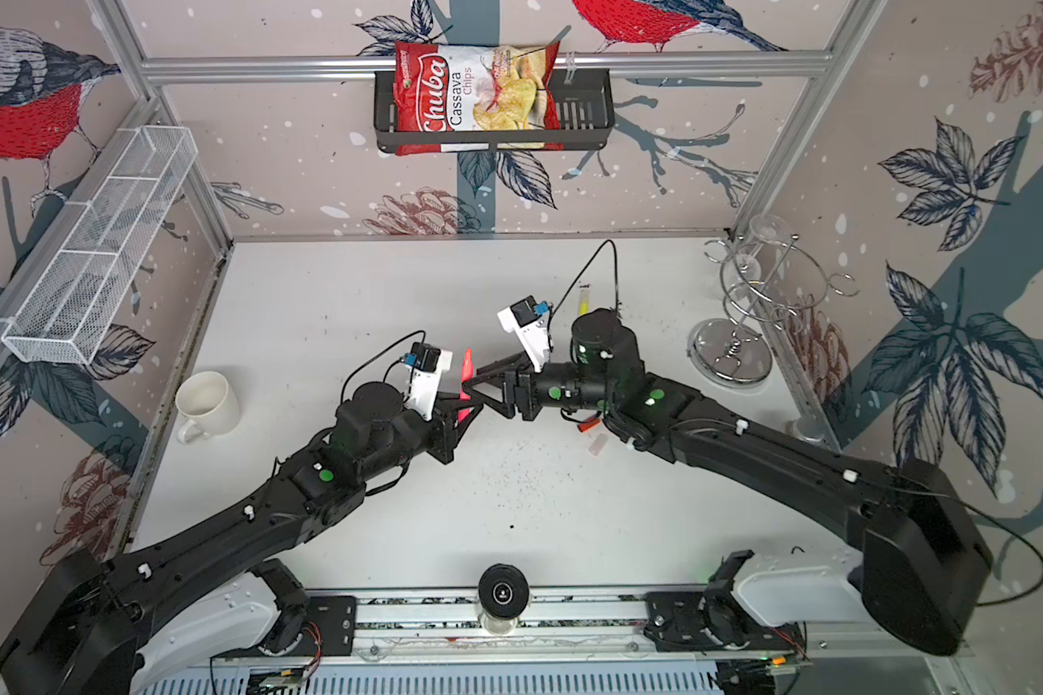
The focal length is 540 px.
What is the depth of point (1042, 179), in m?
0.605
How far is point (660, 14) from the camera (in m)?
0.914
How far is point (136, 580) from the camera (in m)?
0.442
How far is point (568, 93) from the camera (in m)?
0.947
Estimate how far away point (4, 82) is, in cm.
69.7
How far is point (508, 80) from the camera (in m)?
0.875
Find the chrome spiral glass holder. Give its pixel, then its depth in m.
(775, 282), 1.141 m
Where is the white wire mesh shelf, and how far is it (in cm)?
(69, 308), 71.7 cm
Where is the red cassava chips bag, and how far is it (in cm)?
(439, 86), 89.1 cm
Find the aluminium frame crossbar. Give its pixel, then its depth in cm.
(153, 67), 93.7 cm
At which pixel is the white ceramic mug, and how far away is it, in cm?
(208, 404), 88.6 cm
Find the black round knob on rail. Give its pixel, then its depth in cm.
(503, 590), 67.2 cm
